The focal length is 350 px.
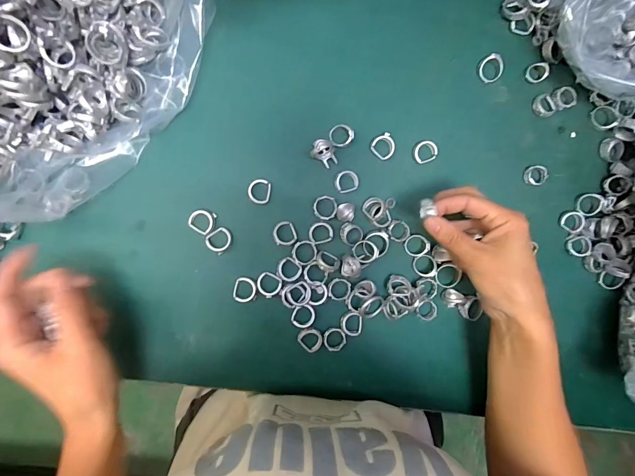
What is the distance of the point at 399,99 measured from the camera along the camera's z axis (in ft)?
1.172

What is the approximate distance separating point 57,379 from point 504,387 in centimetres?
35.5

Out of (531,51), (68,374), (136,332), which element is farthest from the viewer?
(531,51)

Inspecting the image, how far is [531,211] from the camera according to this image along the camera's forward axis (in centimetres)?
38.1

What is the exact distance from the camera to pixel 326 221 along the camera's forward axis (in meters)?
0.348

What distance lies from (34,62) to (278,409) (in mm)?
327

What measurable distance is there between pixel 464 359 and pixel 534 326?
0.125 m

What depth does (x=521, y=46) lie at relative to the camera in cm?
37.3

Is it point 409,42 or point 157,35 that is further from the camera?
point 409,42

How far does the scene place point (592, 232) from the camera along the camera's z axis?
1.250 feet

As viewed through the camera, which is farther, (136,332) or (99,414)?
(136,332)

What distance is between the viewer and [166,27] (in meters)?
0.299

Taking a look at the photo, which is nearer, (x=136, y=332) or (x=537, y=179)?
(x=136, y=332)

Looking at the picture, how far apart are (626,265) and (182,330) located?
0.468 m

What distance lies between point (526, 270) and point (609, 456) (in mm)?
1613

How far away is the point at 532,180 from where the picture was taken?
375 mm

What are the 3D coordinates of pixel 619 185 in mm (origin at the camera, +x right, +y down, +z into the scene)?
(338, -58, 388)

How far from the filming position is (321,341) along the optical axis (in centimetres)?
35.1

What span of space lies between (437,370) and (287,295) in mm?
183

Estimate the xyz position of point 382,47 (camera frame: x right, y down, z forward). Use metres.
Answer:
(0.067, -0.195, 0.356)

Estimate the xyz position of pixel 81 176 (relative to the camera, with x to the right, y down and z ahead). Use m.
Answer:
(-0.214, -0.056, 0.316)

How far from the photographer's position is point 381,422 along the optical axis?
0.266 meters

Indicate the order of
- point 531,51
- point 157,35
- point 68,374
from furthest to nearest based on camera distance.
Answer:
point 531,51 → point 157,35 → point 68,374
